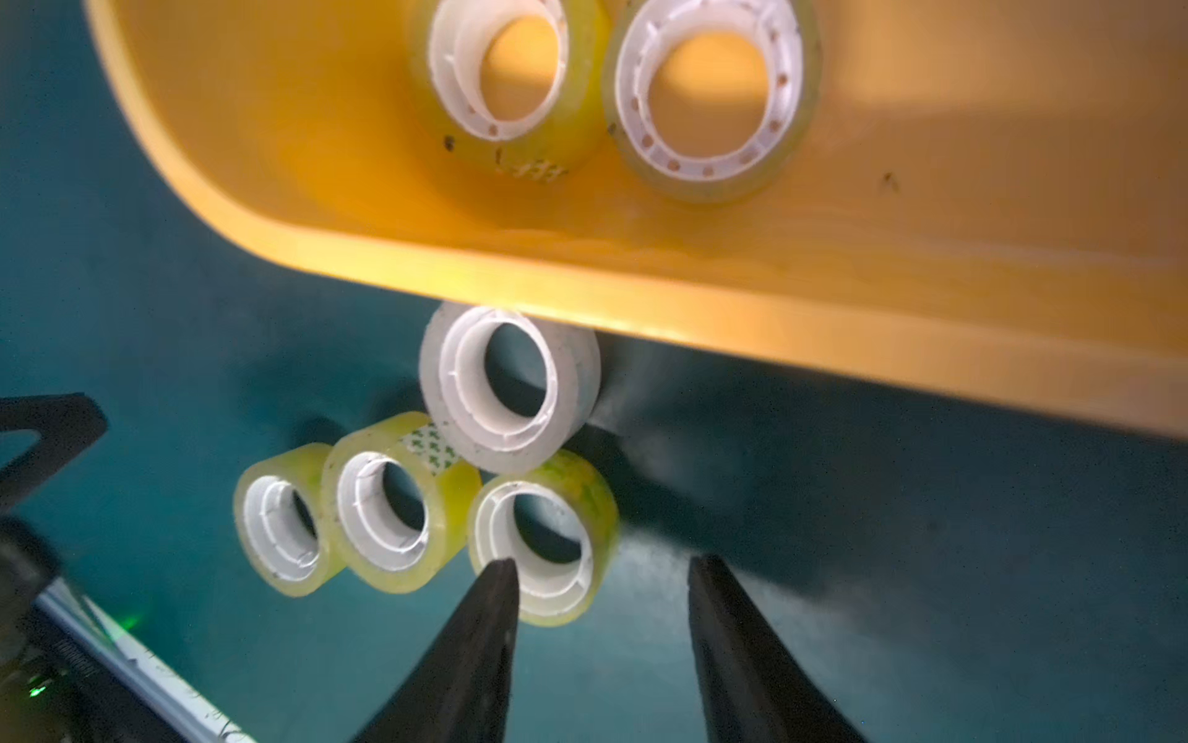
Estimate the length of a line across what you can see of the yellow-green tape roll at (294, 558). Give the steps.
Physical size ~ 4.5 cm
Edge pixels: (279, 456), (295, 596)
Size in pixels = sqrt((295 - 279)**2 + (596 - 456)**2) = 141 px
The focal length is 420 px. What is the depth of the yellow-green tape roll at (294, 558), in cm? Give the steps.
Distance from the camera = focal length * physical size / size in pixels = 420 * 4.5 / 141 = 13.4 cm
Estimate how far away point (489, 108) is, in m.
0.113
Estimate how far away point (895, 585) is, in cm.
10.1
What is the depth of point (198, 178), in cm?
6.1
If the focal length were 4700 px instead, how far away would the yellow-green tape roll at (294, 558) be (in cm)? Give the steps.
Distance from the camera = focal length * physical size / size in pixels = 4700 * 4.5 / 141 = 150.0 cm
